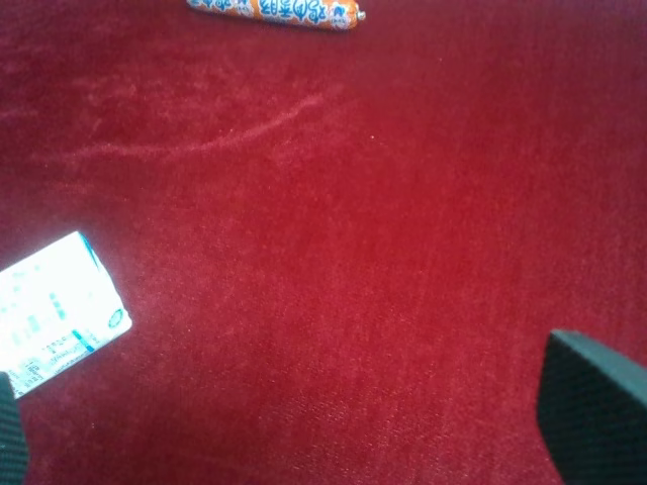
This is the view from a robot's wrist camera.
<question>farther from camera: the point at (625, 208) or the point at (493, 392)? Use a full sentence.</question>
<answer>Ranking the point at (625, 208) and the point at (493, 392) by depth, the farther comes out as the point at (625, 208).</answer>
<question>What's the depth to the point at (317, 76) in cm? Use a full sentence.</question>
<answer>The estimated depth of the point at (317, 76) from the camera is 53.2 centimeters.</answer>
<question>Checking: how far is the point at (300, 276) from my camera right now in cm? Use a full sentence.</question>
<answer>Seen from the camera, the point at (300, 276) lies at a depth of 41.7 centimeters.</answer>
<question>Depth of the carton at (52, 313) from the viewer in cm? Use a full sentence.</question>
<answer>The camera is separated from the carton at (52, 313) by 37.3 centimeters.</answer>
